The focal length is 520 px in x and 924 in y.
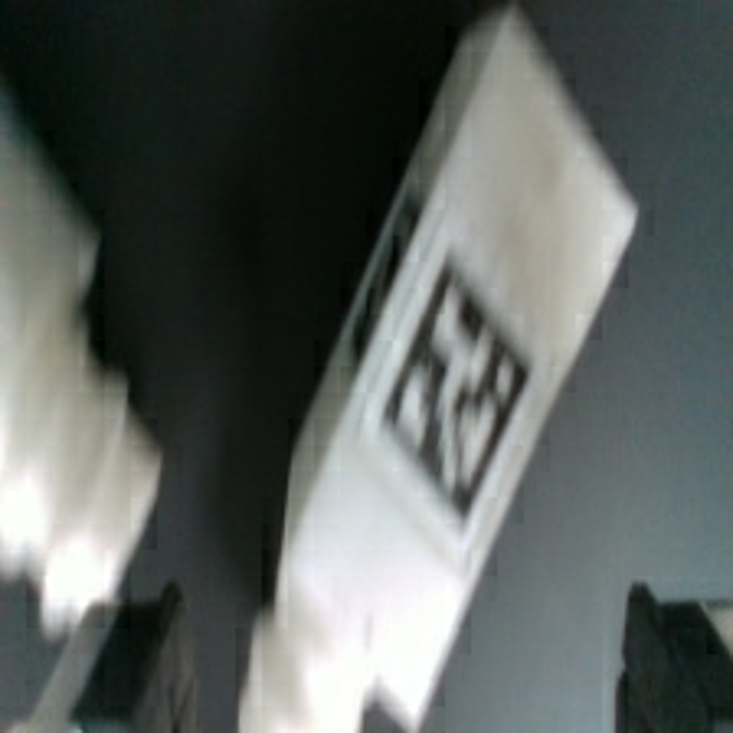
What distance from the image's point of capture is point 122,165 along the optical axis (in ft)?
0.358

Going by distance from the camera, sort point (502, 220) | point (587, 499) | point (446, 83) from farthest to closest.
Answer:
point (587, 499) > point (446, 83) > point (502, 220)

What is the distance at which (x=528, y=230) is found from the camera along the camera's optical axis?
89 mm

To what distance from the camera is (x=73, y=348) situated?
9.7 cm

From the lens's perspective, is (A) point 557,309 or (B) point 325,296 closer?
(A) point 557,309

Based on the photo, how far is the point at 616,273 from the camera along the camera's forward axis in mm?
123

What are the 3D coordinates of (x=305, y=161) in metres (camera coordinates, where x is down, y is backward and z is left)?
(-0.024, -0.113, 0.014)

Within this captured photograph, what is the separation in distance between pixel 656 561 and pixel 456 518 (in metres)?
0.072

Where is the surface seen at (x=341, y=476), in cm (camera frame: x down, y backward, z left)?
(1.1, -9.1, 0.5)

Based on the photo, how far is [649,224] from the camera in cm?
12.2

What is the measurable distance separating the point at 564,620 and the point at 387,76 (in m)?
0.089

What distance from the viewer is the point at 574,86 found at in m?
0.116

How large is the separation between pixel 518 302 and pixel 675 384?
2.48 inches

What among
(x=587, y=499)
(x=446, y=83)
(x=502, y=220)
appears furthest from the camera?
(x=587, y=499)

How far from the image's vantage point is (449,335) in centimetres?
9.0

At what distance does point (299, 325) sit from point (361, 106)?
0.031m

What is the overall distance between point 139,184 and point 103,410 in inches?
1.14

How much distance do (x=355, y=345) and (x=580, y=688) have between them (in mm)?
85

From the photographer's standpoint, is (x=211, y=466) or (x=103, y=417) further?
(x=211, y=466)

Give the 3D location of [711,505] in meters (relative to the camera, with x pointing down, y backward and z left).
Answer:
(0.021, -0.134, -0.088)

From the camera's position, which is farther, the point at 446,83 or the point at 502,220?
the point at 446,83

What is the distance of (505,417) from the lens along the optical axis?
3.66 inches

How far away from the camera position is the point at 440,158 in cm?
9.1
